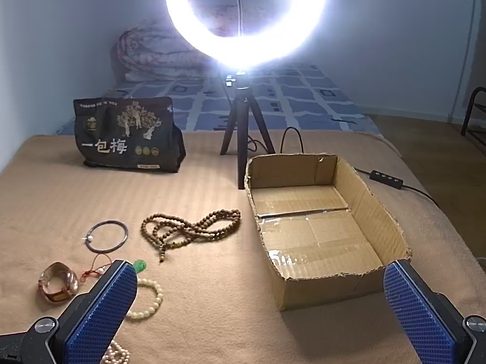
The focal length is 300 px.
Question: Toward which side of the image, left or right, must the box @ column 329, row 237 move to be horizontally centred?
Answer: Left.

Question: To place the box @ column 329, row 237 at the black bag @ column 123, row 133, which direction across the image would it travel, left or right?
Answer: Left.

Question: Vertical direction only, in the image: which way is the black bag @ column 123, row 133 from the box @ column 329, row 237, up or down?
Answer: Up.

